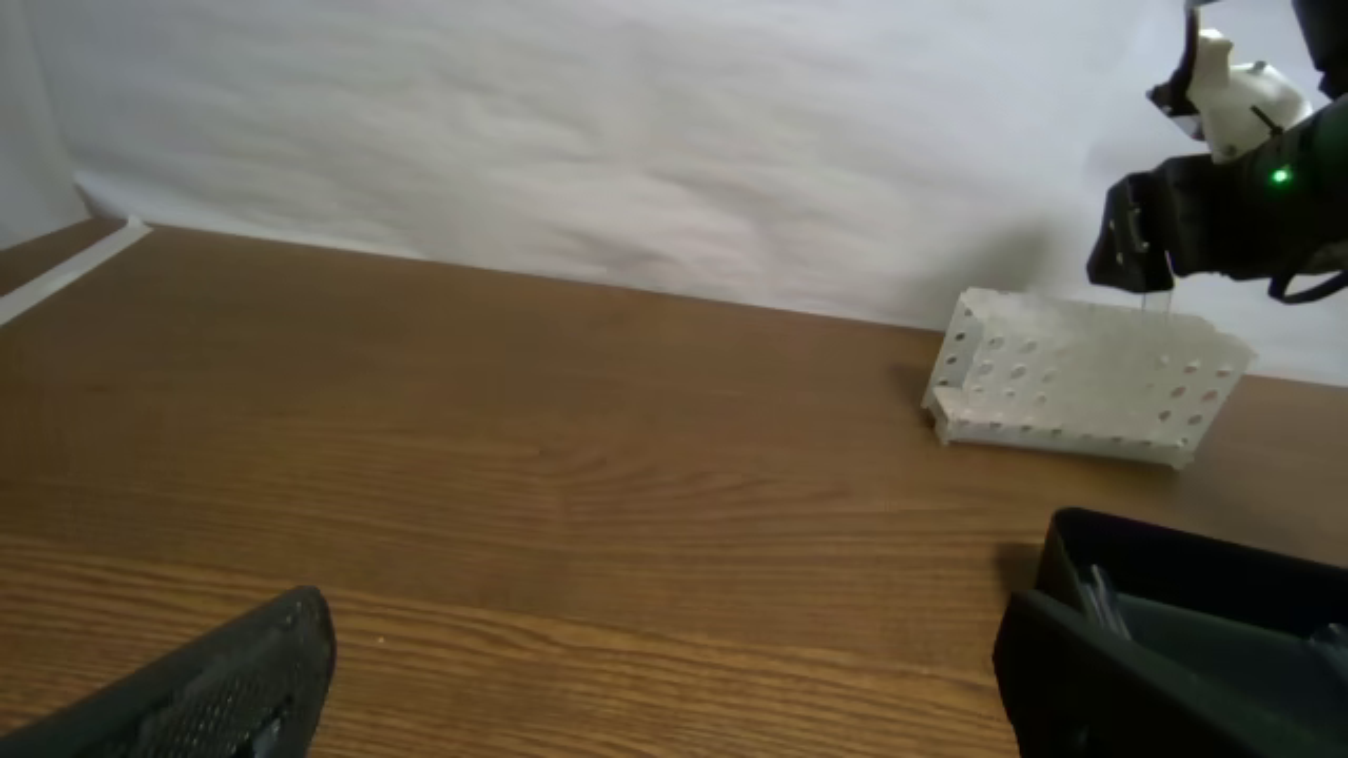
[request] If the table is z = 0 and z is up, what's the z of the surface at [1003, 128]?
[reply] It's 7.2 inches up.
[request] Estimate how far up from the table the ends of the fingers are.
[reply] The drop is 6.9 inches.
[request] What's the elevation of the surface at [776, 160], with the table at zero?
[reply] It's 5.3 inches up.
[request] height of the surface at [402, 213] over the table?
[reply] Its height is 1.8 inches.
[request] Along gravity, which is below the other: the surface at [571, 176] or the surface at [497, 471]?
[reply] The surface at [497, 471] is lower.
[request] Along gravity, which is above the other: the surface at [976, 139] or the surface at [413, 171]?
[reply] The surface at [976, 139] is higher.
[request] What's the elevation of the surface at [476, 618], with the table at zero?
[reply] Its height is 0.0 inches.
